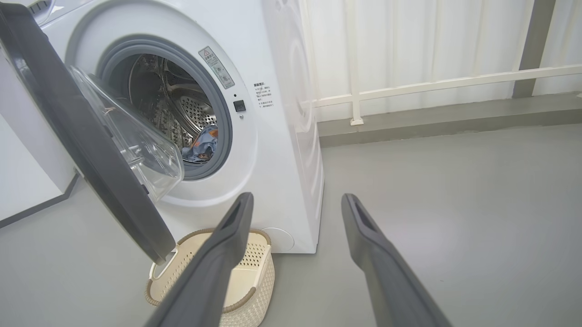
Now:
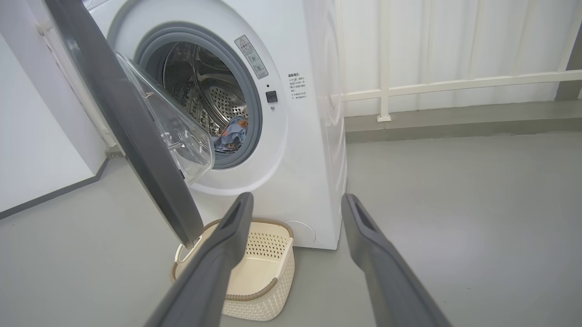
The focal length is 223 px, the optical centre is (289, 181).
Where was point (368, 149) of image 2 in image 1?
[343, 152]
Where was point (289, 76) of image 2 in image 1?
[255, 85]
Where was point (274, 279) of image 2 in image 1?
[253, 289]
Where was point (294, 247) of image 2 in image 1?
[273, 254]
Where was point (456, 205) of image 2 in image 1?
[427, 202]
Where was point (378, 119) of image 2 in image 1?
[351, 122]
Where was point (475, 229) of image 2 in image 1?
[445, 223]
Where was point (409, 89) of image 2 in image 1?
[378, 93]
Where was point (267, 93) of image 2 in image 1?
[235, 103]
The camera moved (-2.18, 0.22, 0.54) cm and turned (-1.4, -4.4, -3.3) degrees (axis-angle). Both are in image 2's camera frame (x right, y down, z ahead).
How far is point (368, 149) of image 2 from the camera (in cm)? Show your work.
Same point in image 1: (343, 152)
Lens distortion: small
With the camera's turn undone = (343, 152) rotated by (1.4, 4.4, 3.3) degrees = (364, 149)
Disparity in x = 364 - 368 = -4 px, too small to triangulate
Depth ≈ 119.4 cm
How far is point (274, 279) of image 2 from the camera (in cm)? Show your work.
Same point in image 1: (253, 289)
Lens distortion: small
With the camera's turn undone = (253, 289) rotated by (1.4, 4.4, 3.3) degrees = (265, 280)
Disparity in x = 265 - 274 = -9 px, too small to triangulate
Depth ≈ 46.7 cm
